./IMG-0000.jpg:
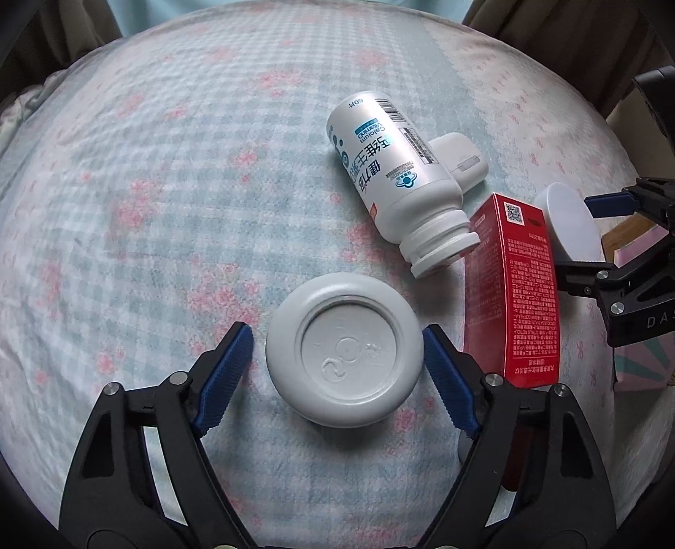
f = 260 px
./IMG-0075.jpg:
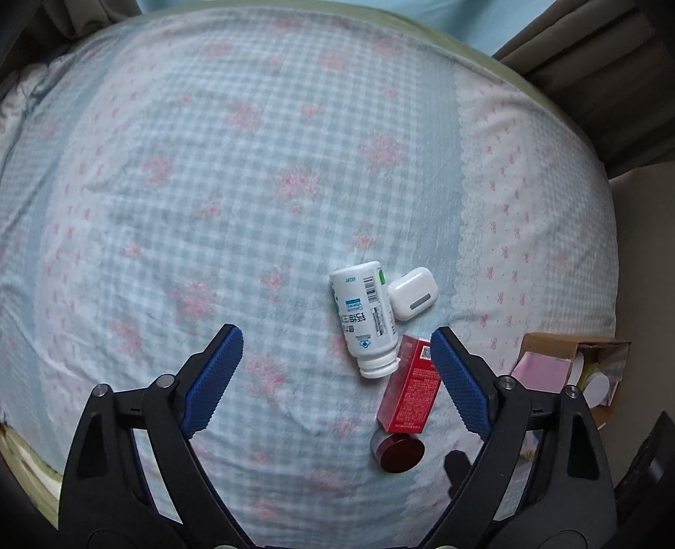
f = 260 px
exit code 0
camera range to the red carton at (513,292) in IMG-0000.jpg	4.0in.
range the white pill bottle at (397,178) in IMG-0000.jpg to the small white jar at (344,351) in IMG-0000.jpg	3.1in.
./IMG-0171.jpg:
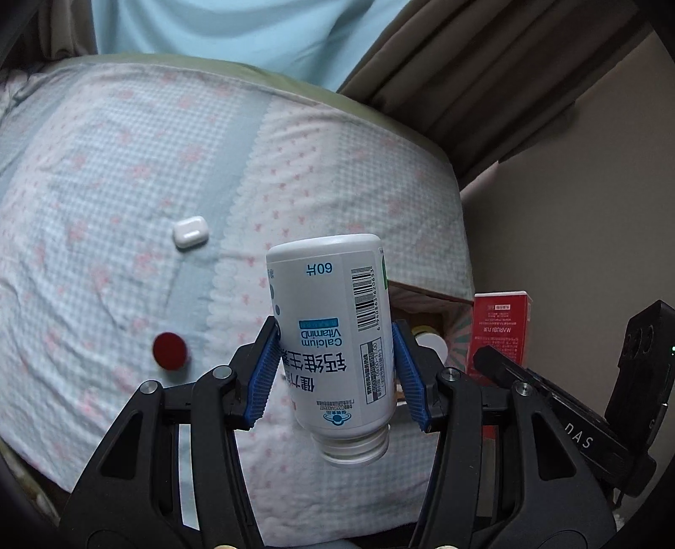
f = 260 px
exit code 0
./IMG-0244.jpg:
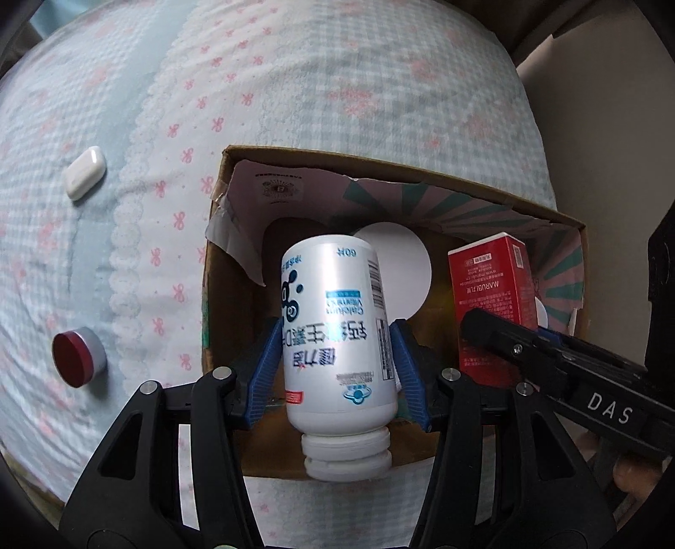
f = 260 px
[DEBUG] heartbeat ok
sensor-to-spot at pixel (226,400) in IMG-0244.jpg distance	2.6in.
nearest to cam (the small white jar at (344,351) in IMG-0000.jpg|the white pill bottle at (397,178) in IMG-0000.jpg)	The small white jar.
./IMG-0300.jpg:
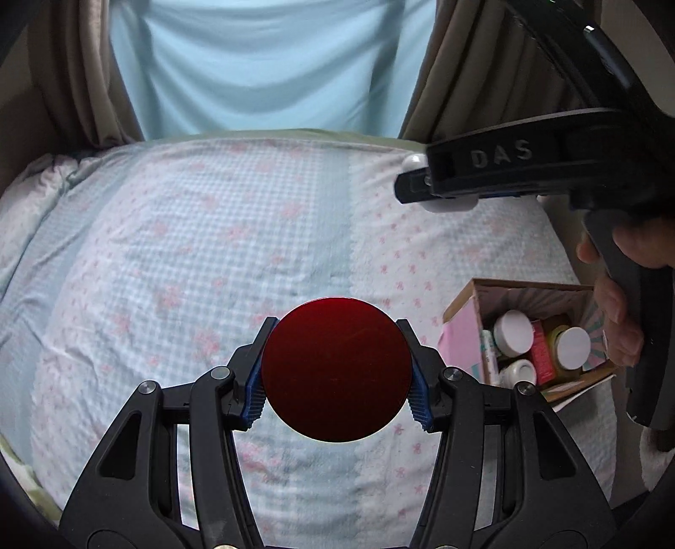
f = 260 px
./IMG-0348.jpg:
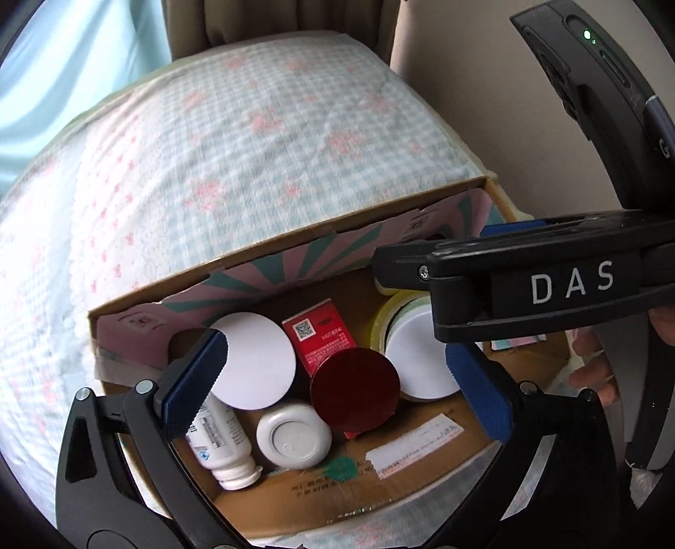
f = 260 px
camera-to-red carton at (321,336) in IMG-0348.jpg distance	7.2in.
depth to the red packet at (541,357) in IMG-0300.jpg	11.2in.
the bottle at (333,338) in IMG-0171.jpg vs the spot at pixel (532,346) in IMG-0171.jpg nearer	The bottle at (333,338) in IMG-0171.jpg.
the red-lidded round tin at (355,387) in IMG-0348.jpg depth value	5.5in.
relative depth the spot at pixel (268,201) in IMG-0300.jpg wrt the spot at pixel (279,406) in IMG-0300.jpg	16.3in.
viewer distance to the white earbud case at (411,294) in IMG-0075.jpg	10.1in.
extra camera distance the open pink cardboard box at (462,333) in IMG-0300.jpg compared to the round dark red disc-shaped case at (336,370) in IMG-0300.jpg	8.4in.
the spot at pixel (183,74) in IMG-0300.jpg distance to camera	26.1in.
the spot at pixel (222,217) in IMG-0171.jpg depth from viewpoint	15.9in.
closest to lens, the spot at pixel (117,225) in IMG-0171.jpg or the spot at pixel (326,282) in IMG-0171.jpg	The spot at pixel (326,282) in IMG-0171.jpg.
